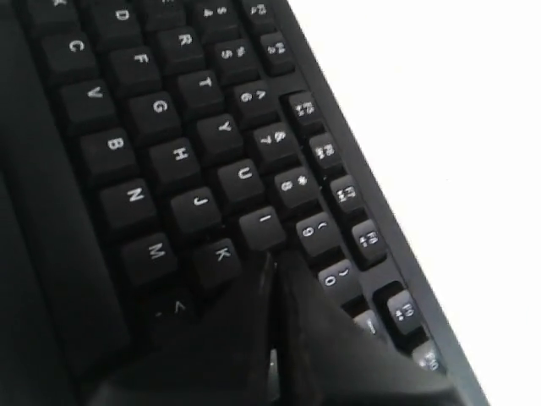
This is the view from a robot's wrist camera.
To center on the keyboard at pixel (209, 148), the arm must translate left.
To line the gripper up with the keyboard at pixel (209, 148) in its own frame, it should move 2.3 cm left and 3.4 cm up.
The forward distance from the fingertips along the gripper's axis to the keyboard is 4.3 cm.
